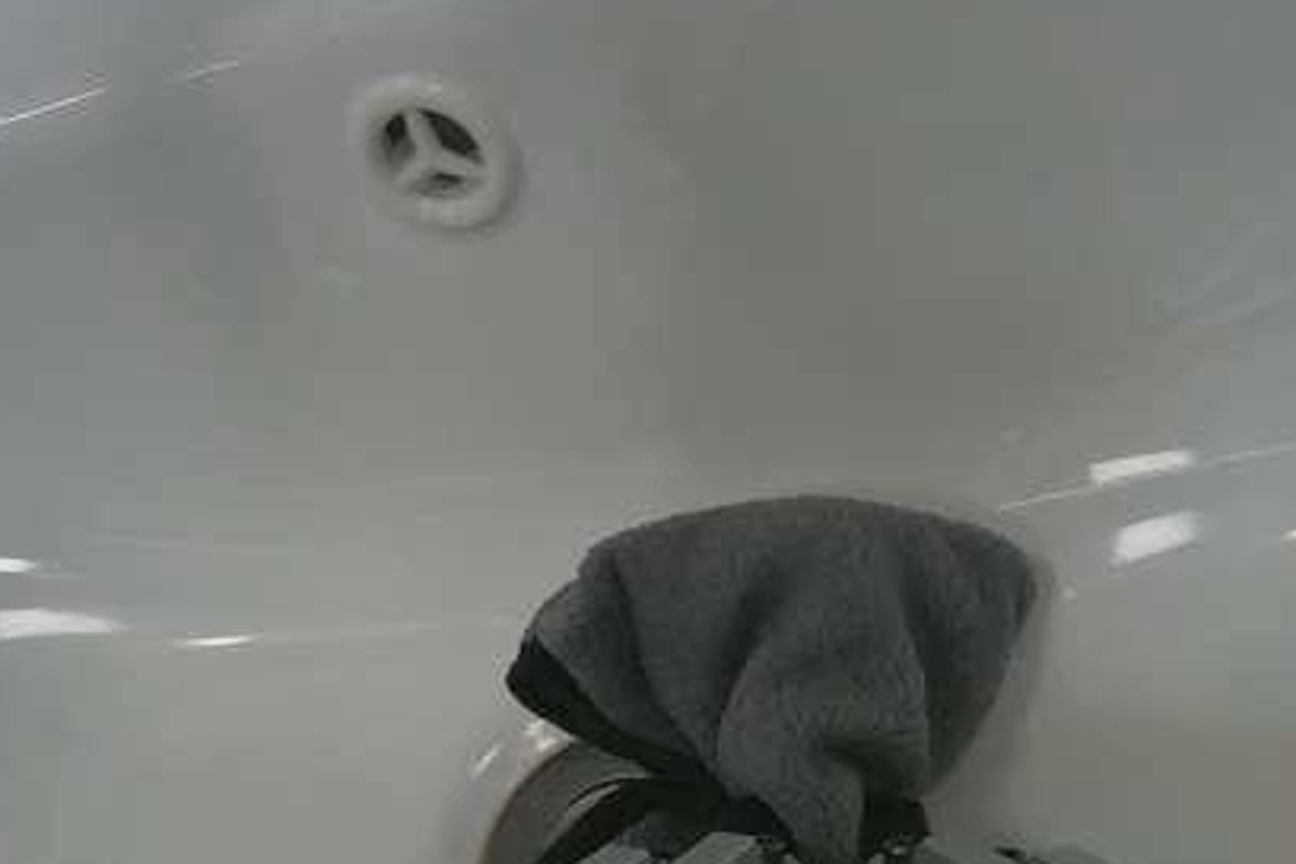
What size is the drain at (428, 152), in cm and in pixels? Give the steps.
Physical size ≈ 2.7 cm
Edges: (363, 152), (513, 152)
Apparent size = 513 - 363 = 150 px
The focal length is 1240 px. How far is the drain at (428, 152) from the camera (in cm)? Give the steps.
Distance from the camera = focal length * physical size / apparent size = 1240 * 2.7 / 150 = 22.3 cm
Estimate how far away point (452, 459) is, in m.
0.261
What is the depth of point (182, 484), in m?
0.279
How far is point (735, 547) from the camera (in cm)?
19.5
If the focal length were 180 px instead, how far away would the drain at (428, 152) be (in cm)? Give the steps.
Distance from the camera = focal length * physical size / apparent size = 180 * 2.7 / 150 = 3.2 cm
